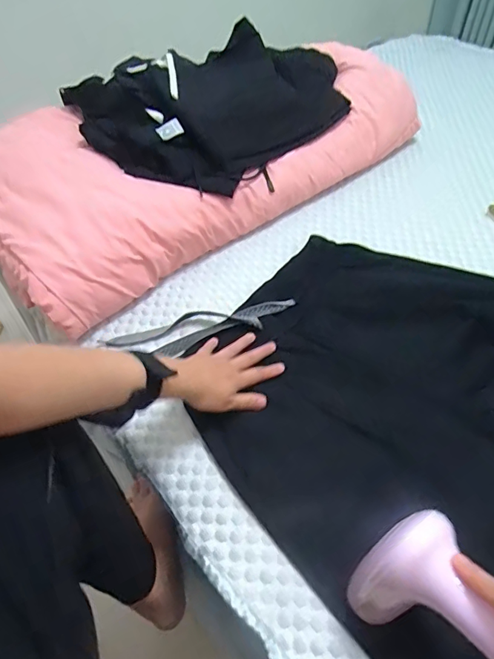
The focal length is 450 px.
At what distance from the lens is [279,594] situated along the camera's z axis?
0.443 metres

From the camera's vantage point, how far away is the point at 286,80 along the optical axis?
2.887 ft

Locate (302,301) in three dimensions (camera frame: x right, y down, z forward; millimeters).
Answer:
(82, -41, 663)

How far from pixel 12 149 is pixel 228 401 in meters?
0.670

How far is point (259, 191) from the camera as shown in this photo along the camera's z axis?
30.56 inches

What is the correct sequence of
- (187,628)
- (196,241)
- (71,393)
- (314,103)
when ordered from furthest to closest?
(187,628) > (314,103) > (196,241) > (71,393)

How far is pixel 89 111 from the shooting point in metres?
0.875

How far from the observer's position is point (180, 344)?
65.1 cm

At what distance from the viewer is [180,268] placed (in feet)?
2.442

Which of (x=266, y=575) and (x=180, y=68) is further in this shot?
(x=180, y=68)

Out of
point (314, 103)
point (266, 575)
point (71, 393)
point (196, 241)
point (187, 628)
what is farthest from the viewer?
point (187, 628)

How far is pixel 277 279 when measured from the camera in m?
0.712

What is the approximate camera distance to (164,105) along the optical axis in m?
0.823

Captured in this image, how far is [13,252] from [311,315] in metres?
0.464

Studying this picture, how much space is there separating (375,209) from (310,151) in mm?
164

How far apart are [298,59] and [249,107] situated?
0.216m

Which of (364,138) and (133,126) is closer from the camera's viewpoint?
(133,126)

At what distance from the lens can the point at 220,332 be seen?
0.636 m

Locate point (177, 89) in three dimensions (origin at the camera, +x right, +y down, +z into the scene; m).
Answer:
(-0.129, -0.441, 0.822)

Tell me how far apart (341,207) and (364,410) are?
1.470ft

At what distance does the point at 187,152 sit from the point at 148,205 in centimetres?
12.7

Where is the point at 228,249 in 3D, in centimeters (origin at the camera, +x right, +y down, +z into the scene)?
(-3.2, -13.9, 77.9)

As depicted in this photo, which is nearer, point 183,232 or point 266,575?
point 266,575
